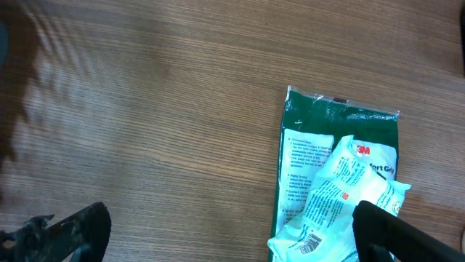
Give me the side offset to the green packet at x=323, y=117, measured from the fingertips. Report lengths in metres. right by 0.096 m
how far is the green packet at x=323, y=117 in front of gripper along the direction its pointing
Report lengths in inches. about 6.3 in
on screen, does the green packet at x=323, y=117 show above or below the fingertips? above
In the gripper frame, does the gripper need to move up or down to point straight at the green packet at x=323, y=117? down
